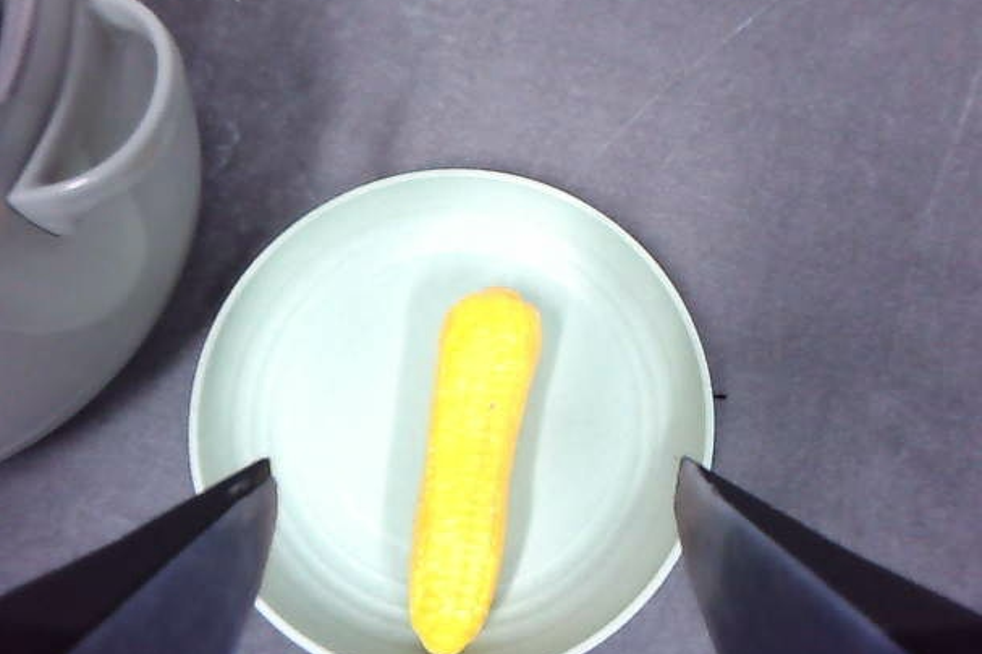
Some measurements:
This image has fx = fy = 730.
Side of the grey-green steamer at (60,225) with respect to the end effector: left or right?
I'd say left.
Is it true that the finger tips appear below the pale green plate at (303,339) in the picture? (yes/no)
Yes.
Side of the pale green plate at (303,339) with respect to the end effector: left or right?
I'd say left.
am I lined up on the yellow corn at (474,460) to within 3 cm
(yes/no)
No.
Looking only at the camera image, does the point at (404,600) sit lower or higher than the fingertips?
In the camera image, the point at (404,600) appears lower than the fingertips.
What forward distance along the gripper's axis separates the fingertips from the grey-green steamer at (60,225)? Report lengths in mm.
Around 100 mm forward.
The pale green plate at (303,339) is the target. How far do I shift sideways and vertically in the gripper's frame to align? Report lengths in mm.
It's 73 mm left and 41 mm down.
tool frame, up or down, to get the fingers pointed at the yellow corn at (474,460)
It's down in the gripper's frame.
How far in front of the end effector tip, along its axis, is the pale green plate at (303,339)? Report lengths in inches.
Approximately 6.8 in.
